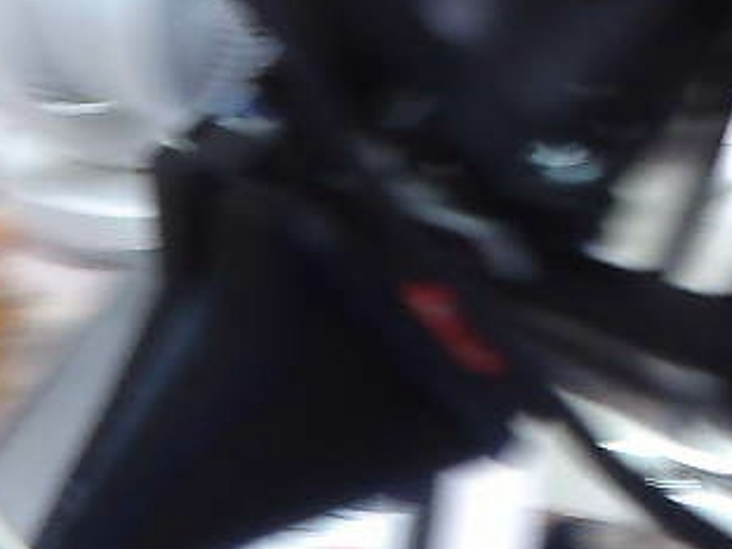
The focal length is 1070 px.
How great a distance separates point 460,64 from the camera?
0.164 meters

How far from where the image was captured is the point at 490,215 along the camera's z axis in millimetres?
160

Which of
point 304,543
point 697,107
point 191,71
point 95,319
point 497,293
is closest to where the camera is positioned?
point 497,293

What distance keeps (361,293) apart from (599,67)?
0.173ft

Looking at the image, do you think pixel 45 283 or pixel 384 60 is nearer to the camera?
pixel 384 60

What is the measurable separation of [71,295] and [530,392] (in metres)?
0.630

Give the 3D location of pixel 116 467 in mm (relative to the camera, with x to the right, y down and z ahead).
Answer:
(-38, 29, 163)

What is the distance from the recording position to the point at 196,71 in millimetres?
789

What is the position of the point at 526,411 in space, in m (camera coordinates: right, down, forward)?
(0.025, 0.021, 0.162)

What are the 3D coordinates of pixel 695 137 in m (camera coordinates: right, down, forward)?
(0.059, -0.025, 0.191)

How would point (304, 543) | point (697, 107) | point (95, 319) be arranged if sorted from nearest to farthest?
point (697, 107), point (304, 543), point (95, 319)

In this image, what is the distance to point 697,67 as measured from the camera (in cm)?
18.2

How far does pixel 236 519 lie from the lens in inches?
6.70

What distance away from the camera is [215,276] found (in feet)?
0.553

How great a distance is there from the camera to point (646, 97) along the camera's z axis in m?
0.175

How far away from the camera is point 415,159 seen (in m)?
0.162

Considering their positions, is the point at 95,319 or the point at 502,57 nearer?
the point at 502,57

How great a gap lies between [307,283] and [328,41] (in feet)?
0.121

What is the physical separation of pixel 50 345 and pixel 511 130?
1.910 ft

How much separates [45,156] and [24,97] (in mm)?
75

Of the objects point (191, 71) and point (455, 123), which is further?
point (191, 71)

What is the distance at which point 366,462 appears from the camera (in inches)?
6.76

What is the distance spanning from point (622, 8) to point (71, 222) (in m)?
0.655
